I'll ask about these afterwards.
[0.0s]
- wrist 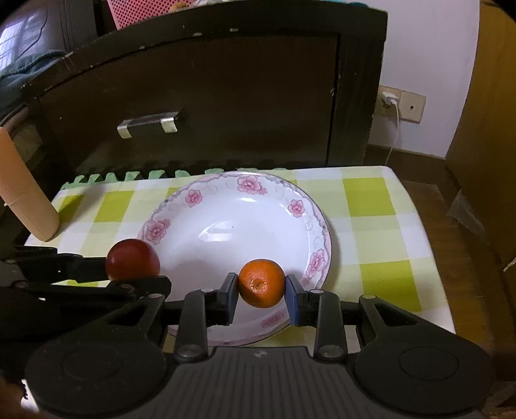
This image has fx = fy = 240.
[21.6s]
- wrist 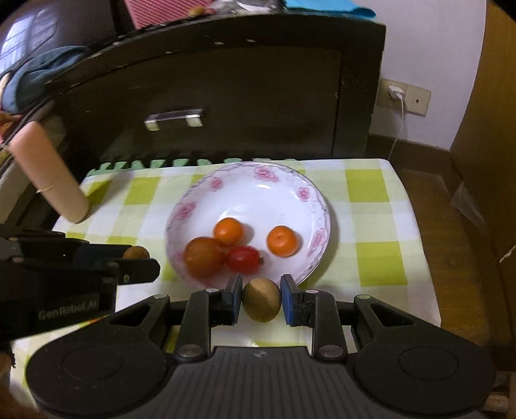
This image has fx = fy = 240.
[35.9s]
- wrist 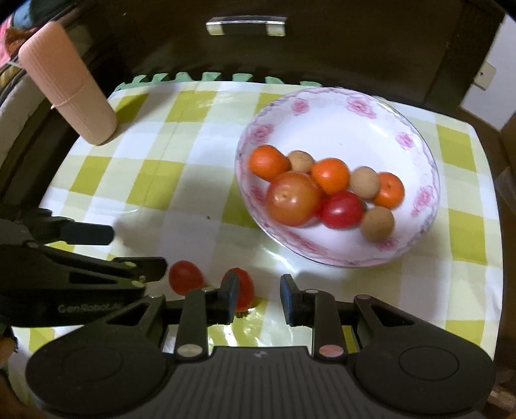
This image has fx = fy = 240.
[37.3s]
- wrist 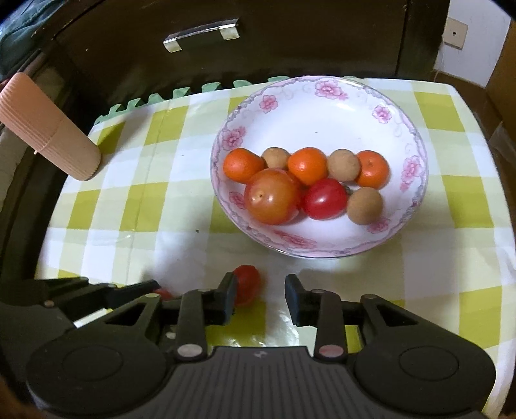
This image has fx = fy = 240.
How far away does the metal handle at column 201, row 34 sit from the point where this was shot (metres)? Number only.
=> 0.195
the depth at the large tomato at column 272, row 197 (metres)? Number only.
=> 0.161
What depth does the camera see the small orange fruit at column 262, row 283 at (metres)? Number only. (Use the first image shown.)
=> 0.133
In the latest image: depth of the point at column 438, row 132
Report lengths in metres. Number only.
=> 0.190
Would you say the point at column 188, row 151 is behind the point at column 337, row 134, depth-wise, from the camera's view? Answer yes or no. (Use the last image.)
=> yes
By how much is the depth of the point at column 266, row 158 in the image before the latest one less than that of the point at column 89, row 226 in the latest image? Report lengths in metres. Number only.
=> 0.061
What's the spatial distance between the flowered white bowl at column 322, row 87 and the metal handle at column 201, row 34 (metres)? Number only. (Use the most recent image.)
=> 0.144
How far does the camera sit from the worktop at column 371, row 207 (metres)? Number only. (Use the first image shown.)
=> 0.250
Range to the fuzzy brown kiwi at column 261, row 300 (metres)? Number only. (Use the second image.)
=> 0.130
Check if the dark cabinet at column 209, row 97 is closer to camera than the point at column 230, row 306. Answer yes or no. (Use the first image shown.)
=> no
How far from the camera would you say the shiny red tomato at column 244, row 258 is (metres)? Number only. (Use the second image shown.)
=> 0.232
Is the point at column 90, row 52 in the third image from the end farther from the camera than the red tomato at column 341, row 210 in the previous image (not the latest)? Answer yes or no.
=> yes
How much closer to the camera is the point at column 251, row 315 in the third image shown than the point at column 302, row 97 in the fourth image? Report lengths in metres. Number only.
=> 0.033
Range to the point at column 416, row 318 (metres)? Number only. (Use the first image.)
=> 0.066
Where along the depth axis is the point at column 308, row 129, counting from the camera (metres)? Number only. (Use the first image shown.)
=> 0.259
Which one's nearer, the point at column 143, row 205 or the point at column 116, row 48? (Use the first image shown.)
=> point at column 116, row 48
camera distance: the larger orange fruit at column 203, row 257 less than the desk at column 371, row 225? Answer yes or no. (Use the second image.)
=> yes
